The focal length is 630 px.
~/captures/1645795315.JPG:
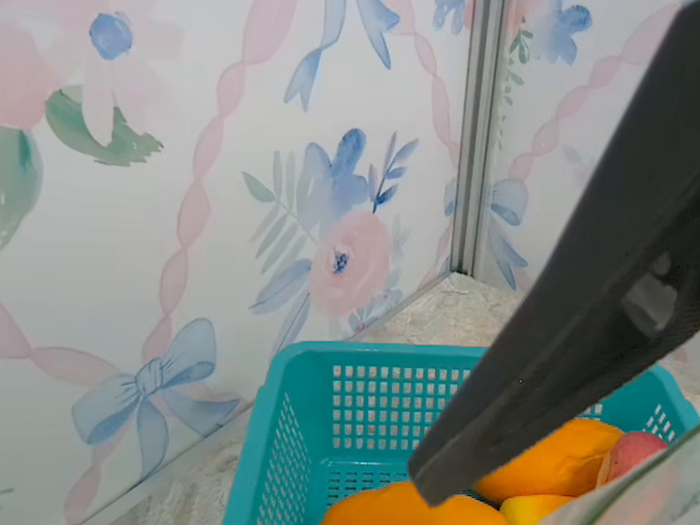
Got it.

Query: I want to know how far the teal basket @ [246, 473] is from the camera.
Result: 42.9 cm
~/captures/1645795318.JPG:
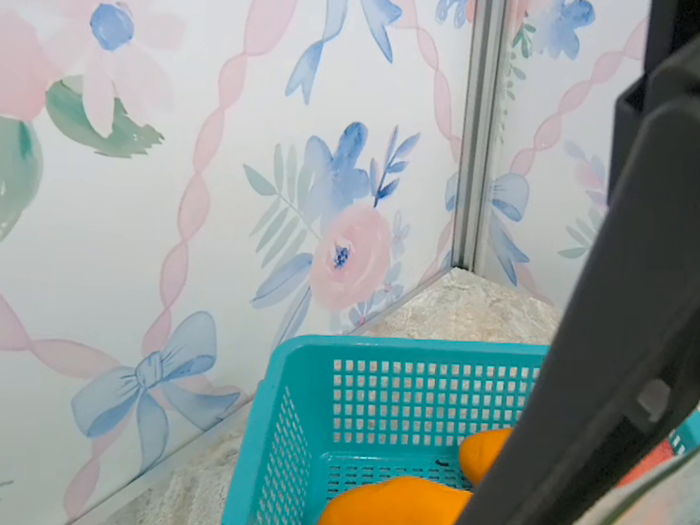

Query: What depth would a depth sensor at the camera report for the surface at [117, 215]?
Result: 51.7 cm
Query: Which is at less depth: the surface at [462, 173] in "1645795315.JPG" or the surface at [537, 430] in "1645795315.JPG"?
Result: the surface at [537, 430] in "1645795315.JPG"
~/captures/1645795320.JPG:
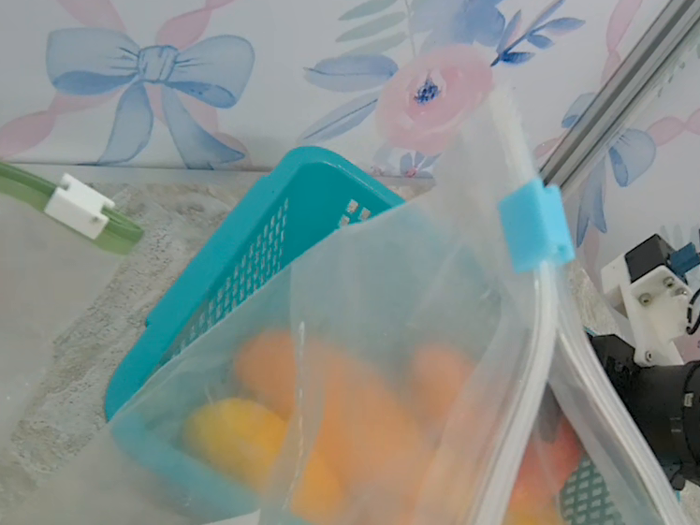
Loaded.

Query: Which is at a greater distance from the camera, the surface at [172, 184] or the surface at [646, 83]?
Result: the surface at [646, 83]
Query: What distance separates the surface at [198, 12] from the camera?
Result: 49.3 cm
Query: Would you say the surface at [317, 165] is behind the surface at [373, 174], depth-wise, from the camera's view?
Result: no
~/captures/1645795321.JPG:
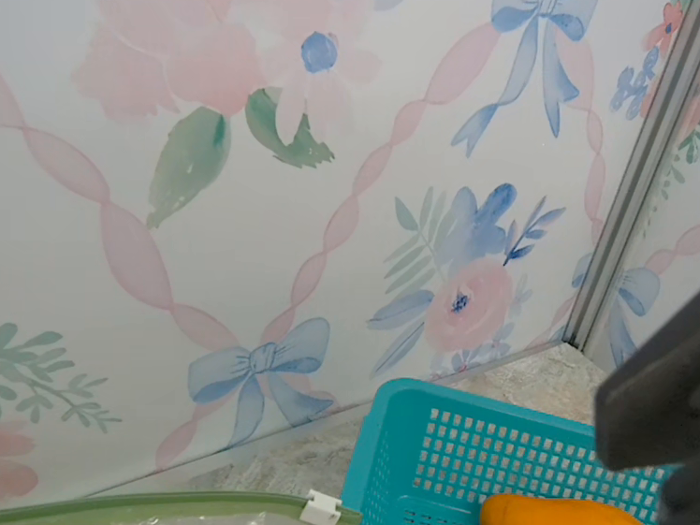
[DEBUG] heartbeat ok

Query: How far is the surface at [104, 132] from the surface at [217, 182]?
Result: 8.4 cm
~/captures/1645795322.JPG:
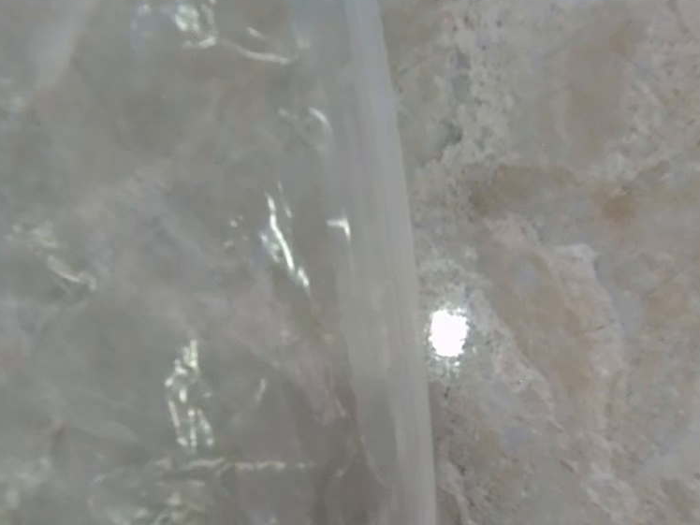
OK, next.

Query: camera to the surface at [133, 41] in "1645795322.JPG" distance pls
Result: 11.8 cm
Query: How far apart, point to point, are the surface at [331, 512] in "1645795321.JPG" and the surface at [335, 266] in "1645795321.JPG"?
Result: 36.7 cm
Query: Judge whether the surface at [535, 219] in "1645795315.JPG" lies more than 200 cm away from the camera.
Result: no
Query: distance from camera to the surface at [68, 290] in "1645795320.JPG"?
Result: 20.2 cm
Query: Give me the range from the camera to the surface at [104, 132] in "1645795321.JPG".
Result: 44.2 cm
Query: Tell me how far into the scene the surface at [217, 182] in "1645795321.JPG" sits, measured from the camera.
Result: 49.9 cm
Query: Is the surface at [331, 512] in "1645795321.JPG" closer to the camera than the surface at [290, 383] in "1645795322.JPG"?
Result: no
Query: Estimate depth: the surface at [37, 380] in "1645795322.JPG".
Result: 10.9 cm
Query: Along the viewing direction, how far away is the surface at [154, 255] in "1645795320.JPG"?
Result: 49.3 cm
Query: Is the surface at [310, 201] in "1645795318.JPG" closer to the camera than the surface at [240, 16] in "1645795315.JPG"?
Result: no
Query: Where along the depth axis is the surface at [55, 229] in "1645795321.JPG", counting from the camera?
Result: 45.0 cm
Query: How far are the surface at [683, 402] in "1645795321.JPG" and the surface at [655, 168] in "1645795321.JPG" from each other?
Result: 77.6 cm
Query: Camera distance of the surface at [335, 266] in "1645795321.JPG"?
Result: 59.8 cm
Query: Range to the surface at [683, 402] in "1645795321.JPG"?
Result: 8.3 cm
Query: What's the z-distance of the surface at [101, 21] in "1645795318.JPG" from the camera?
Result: 47.4 cm
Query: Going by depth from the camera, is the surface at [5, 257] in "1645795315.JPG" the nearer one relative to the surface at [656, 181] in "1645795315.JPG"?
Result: no
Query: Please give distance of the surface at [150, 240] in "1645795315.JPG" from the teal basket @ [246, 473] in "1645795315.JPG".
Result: 20.7 cm
